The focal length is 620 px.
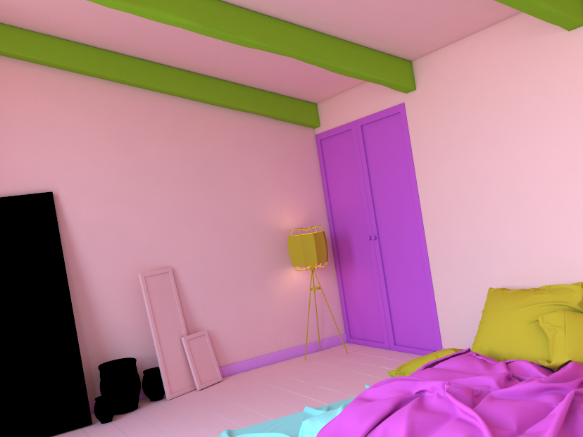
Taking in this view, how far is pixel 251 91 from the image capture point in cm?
712

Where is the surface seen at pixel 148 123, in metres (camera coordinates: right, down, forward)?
(-1.53, -1.02, 6.62)

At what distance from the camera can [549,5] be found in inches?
169

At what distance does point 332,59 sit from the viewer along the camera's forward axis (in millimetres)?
5589

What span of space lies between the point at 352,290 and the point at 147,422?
2928 millimetres

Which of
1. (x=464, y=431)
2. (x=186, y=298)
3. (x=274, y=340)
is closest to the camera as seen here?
(x=464, y=431)

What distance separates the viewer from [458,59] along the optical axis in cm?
555

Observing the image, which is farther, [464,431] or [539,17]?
[539,17]

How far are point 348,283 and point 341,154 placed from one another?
5.09 feet

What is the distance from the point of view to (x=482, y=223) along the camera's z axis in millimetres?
5557

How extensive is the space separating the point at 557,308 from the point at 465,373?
90cm

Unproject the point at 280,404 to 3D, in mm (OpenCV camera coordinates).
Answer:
(-96, 1628, 5482)

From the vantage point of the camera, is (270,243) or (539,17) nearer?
(539,17)

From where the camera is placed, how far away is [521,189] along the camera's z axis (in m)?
5.15

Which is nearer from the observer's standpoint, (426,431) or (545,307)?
(426,431)

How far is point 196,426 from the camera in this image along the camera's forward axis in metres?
5.23

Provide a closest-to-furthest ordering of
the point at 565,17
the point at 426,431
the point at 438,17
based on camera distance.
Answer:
the point at 426,431 < the point at 565,17 < the point at 438,17

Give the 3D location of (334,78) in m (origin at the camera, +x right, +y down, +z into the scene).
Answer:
(0.46, -1.50, 6.66)

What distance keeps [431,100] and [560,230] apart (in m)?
1.75

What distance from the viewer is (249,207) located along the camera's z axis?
7.15 meters

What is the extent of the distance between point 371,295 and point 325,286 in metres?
0.66

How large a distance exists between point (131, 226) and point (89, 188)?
579 mm

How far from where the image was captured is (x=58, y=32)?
598 centimetres
